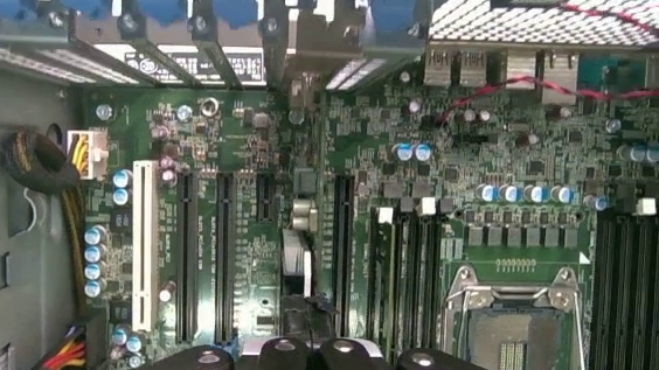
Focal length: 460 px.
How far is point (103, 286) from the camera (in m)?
0.238
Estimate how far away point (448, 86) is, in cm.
23.8
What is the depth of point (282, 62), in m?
0.164
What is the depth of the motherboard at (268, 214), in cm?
24.6
